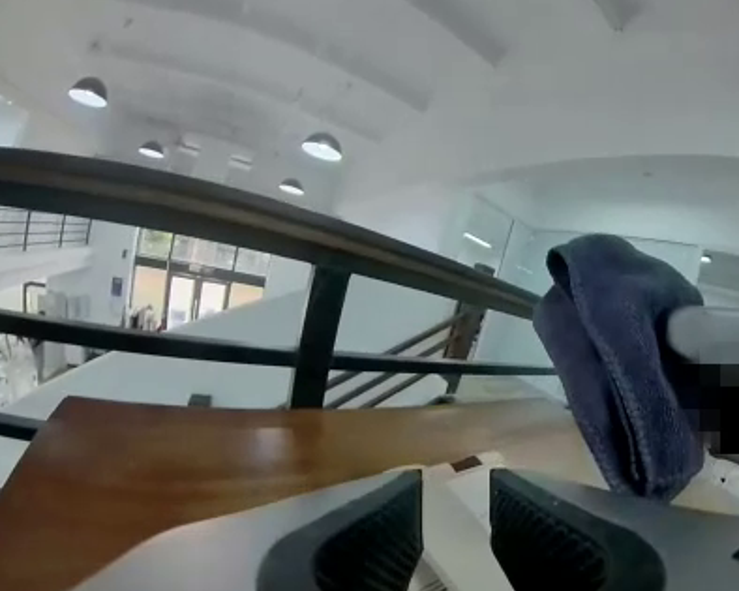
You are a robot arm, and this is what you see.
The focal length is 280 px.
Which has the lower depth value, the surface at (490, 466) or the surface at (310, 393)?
surface at (490, 466)
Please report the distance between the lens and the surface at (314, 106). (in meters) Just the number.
5.0
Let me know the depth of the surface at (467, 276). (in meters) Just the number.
0.6
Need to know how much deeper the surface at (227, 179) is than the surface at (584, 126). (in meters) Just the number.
3.7
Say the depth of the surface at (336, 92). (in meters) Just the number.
4.7
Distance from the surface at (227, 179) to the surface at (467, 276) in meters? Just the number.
6.5
